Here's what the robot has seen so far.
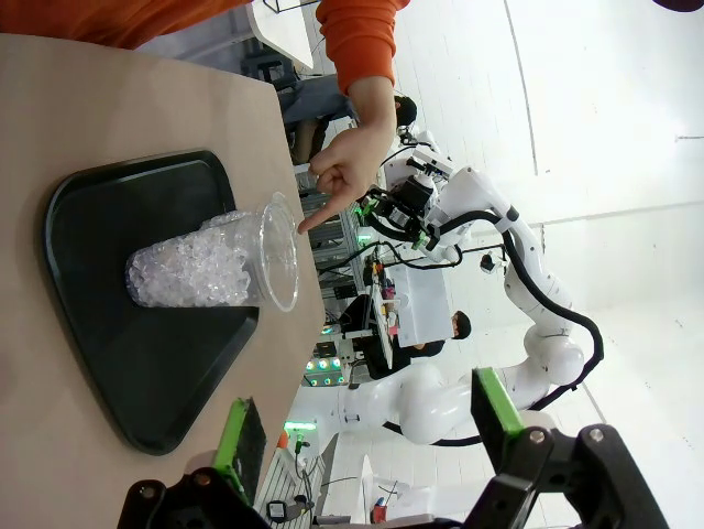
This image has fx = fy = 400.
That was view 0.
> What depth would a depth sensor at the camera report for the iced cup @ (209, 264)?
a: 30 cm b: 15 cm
a
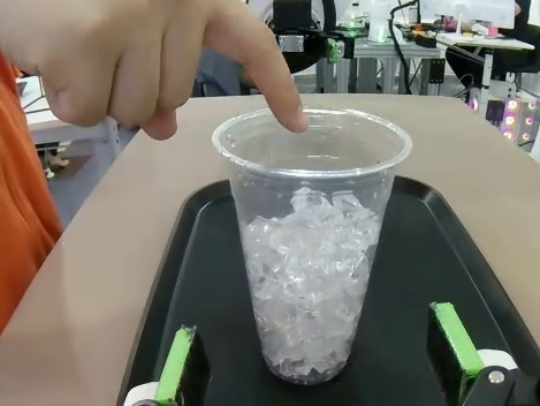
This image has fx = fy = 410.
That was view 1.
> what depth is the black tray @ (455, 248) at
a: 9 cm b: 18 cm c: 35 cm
c
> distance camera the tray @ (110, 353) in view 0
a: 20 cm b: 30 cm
b
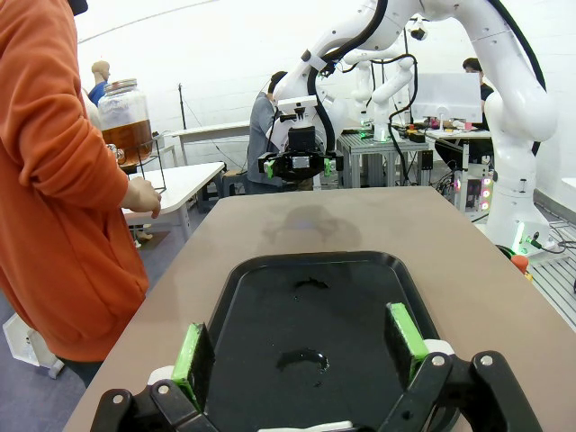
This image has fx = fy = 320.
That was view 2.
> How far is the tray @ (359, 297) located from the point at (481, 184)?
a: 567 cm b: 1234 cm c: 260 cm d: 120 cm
c
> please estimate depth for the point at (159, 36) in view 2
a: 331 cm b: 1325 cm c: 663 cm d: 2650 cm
a
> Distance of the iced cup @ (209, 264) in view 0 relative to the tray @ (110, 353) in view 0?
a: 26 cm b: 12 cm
b
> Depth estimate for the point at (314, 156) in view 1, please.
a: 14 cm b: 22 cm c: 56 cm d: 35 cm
b
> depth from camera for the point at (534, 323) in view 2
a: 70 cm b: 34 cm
b
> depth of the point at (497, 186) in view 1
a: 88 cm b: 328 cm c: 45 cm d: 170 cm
c
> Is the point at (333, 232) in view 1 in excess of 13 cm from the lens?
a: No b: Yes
b
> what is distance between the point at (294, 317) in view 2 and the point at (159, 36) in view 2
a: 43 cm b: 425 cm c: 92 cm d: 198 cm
b
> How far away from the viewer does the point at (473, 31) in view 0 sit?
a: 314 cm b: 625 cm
a
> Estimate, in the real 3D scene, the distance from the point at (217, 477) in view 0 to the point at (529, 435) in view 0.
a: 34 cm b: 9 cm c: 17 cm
b
